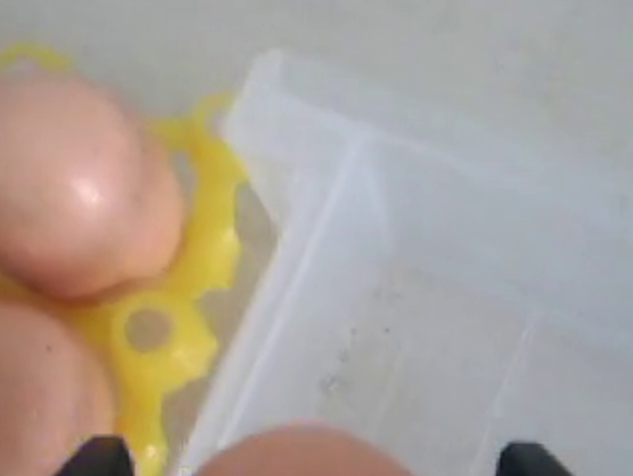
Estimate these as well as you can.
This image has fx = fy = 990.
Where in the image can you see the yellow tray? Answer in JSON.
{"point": [158, 335]}
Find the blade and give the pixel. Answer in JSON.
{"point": null}
